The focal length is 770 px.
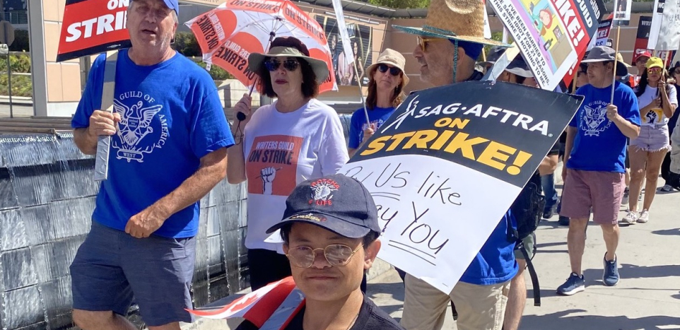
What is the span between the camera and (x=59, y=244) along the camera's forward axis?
4.20 meters

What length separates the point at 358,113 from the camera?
4.76 m

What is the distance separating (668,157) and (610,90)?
7435 mm

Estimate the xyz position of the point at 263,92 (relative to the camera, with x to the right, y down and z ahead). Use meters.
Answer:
(-0.40, -0.38, 4.04)

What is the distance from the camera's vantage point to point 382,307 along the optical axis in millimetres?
5657

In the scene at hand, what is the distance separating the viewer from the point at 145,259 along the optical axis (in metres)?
3.35

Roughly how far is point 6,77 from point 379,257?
35.6 meters

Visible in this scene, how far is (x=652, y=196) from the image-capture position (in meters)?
9.21

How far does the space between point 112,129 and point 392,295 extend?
3.38 m

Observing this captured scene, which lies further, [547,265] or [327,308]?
[547,265]

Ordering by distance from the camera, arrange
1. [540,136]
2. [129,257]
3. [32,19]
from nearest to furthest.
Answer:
[540,136] < [129,257] < [32,19]

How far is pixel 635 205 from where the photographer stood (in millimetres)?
9169

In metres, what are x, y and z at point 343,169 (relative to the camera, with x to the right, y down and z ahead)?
(0.01, 0.02, 2.73)

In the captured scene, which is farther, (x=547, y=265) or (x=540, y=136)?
(x=547, y=265)

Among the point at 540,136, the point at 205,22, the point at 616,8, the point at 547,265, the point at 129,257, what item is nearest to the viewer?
the point at 540,136

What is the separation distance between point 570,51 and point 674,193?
9.44m

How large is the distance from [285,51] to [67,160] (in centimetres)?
142

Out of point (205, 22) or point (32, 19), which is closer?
point (205, 22)

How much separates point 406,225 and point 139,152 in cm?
149

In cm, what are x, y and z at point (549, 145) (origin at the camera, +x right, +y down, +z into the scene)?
(67, -6, 245)

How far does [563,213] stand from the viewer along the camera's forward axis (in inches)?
244

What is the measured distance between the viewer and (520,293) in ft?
14.5

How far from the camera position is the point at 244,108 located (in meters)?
3.94
